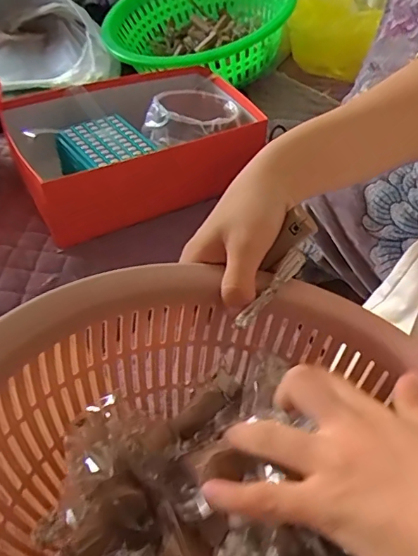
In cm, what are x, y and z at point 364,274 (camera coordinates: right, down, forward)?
(15.0, -0.3, 46.4)

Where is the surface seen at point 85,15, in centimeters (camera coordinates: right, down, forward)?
(-22.7, -48.2, 88.2)

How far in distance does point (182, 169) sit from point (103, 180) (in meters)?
0.105

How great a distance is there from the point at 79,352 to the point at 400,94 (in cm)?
27.4

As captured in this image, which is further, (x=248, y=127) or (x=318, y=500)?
(x=248, y=127)

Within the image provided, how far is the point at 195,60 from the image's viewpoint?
0.725 metres

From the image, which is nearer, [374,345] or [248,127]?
[374,345]

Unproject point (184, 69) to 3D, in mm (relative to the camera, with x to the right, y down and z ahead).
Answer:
(-38, -316, 722)

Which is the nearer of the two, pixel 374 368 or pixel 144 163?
pixel 374 368

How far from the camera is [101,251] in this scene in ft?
1.967

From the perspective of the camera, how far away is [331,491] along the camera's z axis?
206mm

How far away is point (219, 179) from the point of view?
0.646 meters

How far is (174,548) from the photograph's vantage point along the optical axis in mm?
239

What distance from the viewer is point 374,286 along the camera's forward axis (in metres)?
0.464

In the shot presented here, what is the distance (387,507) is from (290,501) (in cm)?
4.0

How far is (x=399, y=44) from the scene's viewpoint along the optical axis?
569 millimetres

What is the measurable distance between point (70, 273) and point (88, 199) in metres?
0.087

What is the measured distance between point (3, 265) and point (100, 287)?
0.322 m

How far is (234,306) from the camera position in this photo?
0.980ft

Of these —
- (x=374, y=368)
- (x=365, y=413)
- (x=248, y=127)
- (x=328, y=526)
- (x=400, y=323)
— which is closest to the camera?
(x=328, y=526)

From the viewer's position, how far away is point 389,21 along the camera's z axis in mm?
625

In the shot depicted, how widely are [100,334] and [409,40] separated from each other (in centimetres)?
51.4

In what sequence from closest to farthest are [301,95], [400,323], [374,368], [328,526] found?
[328,526] < [374,368] < [400,323] < [301,95]
